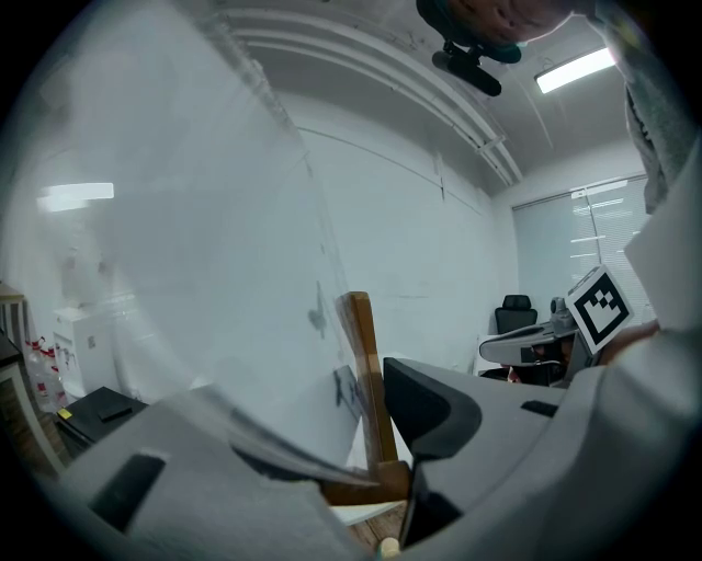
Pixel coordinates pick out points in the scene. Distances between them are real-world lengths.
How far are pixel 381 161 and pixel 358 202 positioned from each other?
18.72 inches

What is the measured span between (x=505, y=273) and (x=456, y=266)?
1.469m

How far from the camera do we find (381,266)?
1.060 m

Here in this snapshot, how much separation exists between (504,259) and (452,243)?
58.52 inches

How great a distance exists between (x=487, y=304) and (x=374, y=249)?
5.818 feet

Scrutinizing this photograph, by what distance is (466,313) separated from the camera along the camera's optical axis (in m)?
1.490

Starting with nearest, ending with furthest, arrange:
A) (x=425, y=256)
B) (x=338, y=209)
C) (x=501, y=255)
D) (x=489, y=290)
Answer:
1. (x=338, y=209)
2. (x=425, y=256)
3. (x=489, y=290)
4. (x=501, y=255)

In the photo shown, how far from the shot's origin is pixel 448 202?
145.9 centimetres

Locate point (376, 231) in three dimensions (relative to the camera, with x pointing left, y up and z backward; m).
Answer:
(-0.165, 0.320, -1.060)

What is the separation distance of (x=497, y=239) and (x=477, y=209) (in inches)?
26.77

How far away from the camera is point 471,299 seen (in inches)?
60.55

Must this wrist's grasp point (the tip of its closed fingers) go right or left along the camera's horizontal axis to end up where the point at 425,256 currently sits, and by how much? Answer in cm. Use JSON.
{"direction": "right", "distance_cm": 57.3}

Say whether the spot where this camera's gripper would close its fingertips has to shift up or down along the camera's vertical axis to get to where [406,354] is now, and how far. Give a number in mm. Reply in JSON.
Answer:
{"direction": "down", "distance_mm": 493}

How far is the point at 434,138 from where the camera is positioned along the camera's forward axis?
1527mm

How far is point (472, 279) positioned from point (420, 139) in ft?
5.335

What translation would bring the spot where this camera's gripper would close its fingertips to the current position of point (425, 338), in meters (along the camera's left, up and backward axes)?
(-0.572, -0.406, -1.098)

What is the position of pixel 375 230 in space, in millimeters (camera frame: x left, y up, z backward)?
(-158, 327, -1058)

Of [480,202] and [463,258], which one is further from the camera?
[480,202]

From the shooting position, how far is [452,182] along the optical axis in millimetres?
1549

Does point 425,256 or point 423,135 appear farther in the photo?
point 423,135

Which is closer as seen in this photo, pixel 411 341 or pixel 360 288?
pixel 360 288

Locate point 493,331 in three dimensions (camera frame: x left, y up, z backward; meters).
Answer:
(-1.943, -0.709, -1.818)

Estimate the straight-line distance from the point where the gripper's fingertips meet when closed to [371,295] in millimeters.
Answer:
918

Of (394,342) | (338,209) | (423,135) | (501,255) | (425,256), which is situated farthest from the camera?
(501,255)

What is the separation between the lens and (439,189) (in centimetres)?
141.2

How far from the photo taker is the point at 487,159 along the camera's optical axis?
1.443 meters

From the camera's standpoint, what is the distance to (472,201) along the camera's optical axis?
172.0 cm
